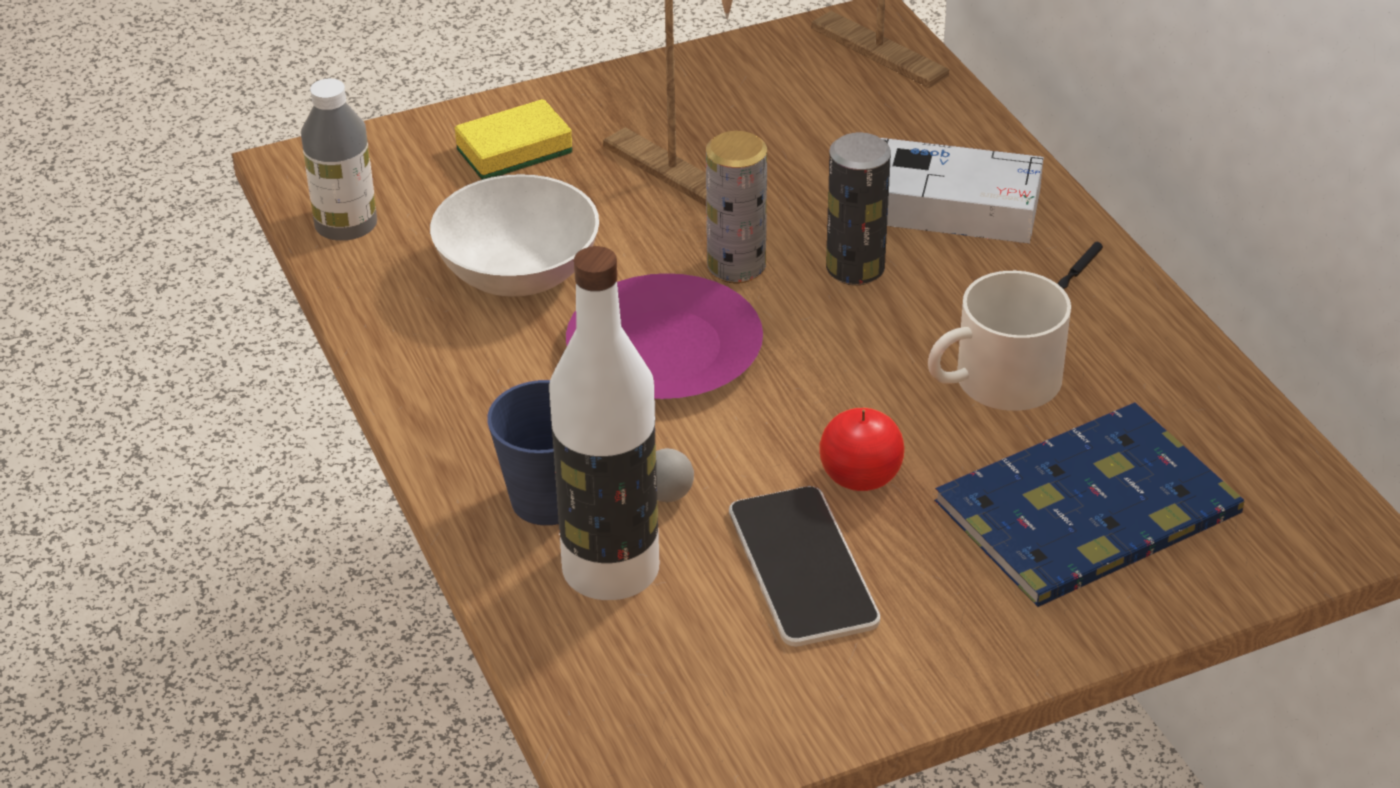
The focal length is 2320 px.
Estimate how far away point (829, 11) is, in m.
2.404
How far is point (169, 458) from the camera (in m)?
2.864
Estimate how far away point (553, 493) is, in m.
1.819
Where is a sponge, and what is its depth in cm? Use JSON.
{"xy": [513, 139], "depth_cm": 220.8}
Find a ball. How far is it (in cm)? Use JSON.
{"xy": [673, 475], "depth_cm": 184.0}
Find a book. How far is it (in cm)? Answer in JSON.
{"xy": [1087, 503], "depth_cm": 184.1}
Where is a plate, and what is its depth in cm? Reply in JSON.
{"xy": [687, 331], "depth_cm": 202.5}
